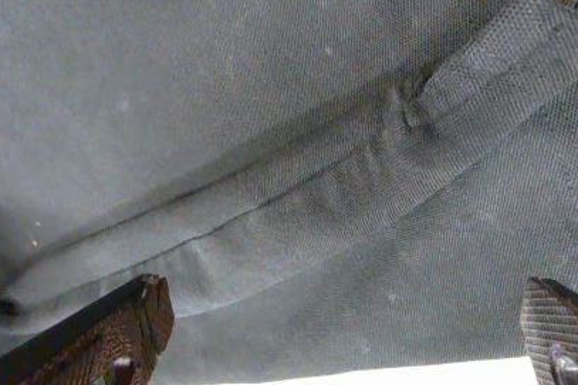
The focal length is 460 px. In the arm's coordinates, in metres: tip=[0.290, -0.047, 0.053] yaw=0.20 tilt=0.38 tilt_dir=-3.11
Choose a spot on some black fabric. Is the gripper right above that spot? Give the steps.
Black fabric: at (260, 94)
Going straight down, the gripper lands at: (420, 169)
Error right in the picture ≈ -0.060 m
Error up in the picture ≈ 0.018 m
Picture right, in the arm's axes = (cos(yaw), sin(yaw)) = (cos(0.20), sin(0.20)) = (0.980, 0.199)
Picture up, in the arm's axes = (-sin(yaw), cos(yaw)) = (-0.199, 0.980)
Move = error right × picture right + error up × picture up = -0.060 × (0.980, 0.199) + 0.018 × (-0.199, 0.980) = (-0.062, 0.006) m
Target = tip + move = (0.290, -0.047) + (-0.062, 0.006) = (0.228, -0.041) m
Distance to move = √((-0.062)² + 0.006²) = 0.062 m
Lined up (within 0.02 m)? 0.062 ≥ 0.02, so no
